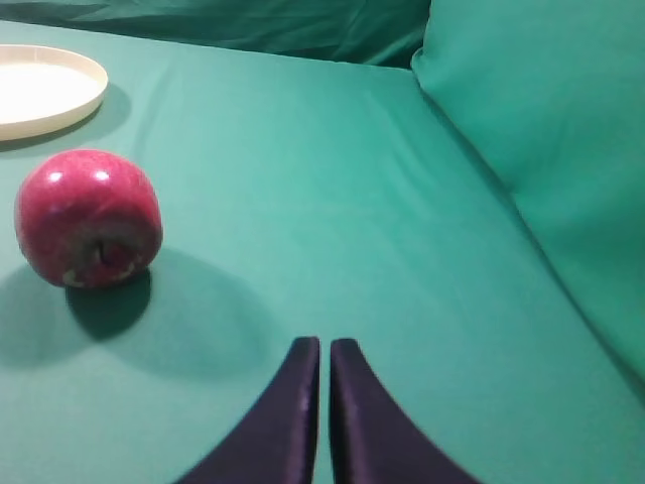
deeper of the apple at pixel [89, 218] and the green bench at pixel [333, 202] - The green bench
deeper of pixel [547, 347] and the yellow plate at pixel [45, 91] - The yellow plate at pixel [45, 91]
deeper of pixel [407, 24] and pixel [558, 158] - Pixel [407, 24]
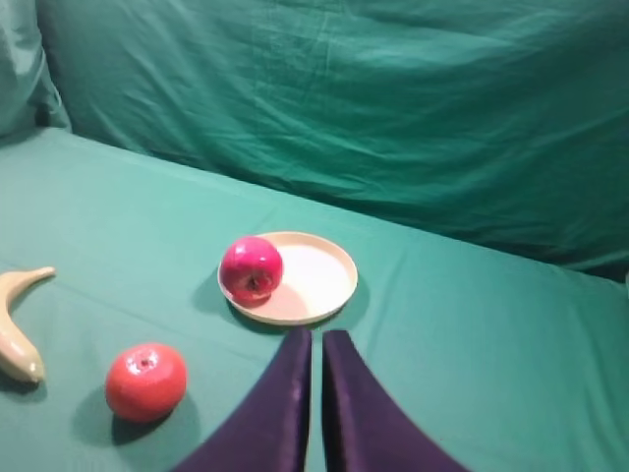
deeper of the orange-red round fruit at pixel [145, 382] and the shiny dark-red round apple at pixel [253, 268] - The shiny dark-red round apple
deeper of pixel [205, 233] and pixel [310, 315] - Pixel [205, 233]
